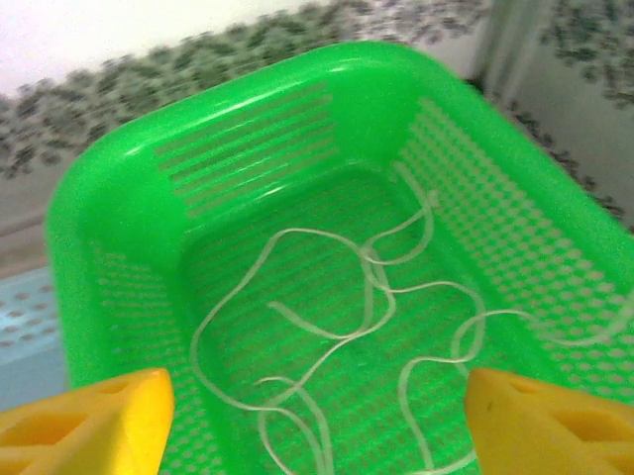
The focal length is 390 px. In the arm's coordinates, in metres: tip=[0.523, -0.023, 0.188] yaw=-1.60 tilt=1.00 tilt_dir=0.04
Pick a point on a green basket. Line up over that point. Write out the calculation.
Green basket: pixel (170, 207)
Going straight down, the gripper lands at: (344, 441)
Gap right in the picture: about -0.120 m
Gap up in the picture: about 0.152 m
Picture right, in the arm's axes = (cos(yaw), sin(yaw)) = (cos(-1.60), sin(-1.60)) = (-0.029, -1.000)
Picture up, in the arm's axes = (-sin(yaw), cos(yaw)) = (1.000, -0.029)
Move = gap right * picture right + gap up * picture up = -0.120 * (-0.029, -1.000) + 0.152 * (1.000, -0.029) = (0.155, 0.116) m
Target = tip + move = (0.523, -0.023) + (0.155, 0.116) = (0.678, 0.093) m
Length of the move = sqrt(0.155^2 + 0.116^2) = 0.194 m
Already lined up (within 0.02 m)? 0.194 >= 0.02, so no
